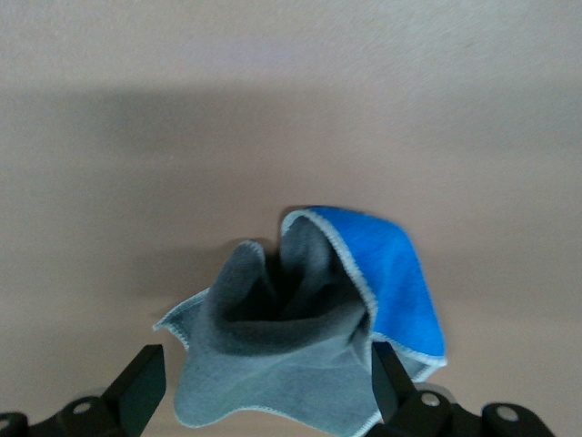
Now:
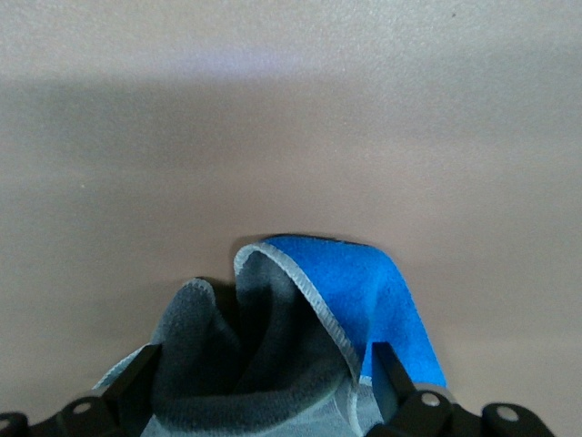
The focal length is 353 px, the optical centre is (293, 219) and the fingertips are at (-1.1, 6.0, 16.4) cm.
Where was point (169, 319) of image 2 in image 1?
[226, 267]
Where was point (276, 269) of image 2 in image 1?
[316, 230]
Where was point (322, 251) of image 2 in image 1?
[352, 219]
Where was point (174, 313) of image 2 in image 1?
[230, 263]
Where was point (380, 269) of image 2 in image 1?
[396, 239]
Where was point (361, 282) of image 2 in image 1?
[381, 246]
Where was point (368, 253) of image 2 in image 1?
[388, 225]
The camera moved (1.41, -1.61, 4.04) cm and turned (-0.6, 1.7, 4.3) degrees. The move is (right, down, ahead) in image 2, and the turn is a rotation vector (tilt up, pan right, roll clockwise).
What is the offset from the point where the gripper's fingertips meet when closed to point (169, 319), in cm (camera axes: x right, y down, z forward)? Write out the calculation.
Match in image 1: (226, 267)
Lens distortion: small
With the camera's turn undone = (226, 267) rotated by (0.6, -1.7, -4.3) degrees = (219, 269)
Shift in x = 219 - 169 = 50 px
Pixels from centre = 219 - 293 = -74 px
Depth = (focal length × move right - pixels from centre × move ahead) / shift = (353 × 1.41 - (-74) × 4.04) / 50 = (497.73 - (-298.96)) / 50 = 796.69 / 50 = 15.9 cm
Right of the camera = (x - centre x) × depth / focal length = (169 - 293) × 15.9 / 353 = -5.6 cm
Down from the camera = (y - centre y) × depth / focal length = (319 - 219) × 15.9 / 353 = 4.5 cm
From the fingertips = (right, down, depth) - fingertips = (-5.6, 4.5, 15.9) - (-1.1, 6.0, 16.4) = (-4.5, -1.5, -0.5) cm
Is that point where the fingertips would close? maybe
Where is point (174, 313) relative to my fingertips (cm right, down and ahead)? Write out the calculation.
Match in image 1: (230, 263)
Lens distortion: small
With the camera's turn undone = (230, 263) rotated by (0.6, -1.7, -4.3) degrees = (223, 265)
Shift in x = 223 - 174 = 49 px
Pixels from centre = 223 - 293 = -70 px
Depth = (focal length × move right - pixels from centre × move ahead) / shift = (353 × 1.41 - (-70) × 4.04) / 49 = (497.73 - (-282.8)) / 49 = 780.53 / 49 = 15.9 cm
Right of the camera = (x - centre x) × depth / focal length = (174 - 293) × 15.9 / 353 = -5.4 cm
Down from the camera = (y - centre y) × depth / focal length = (313 - 219) × 15.9 / 353 = 4.2 cm
From the fingertips = (right, down, depth) - fingertips = (-5.4, 4.2, 15.9) - (-1.1, 6.0, 16.4) = (-4.3, -1.8, -0.5) cm
Is that point where the fingertips would close? no
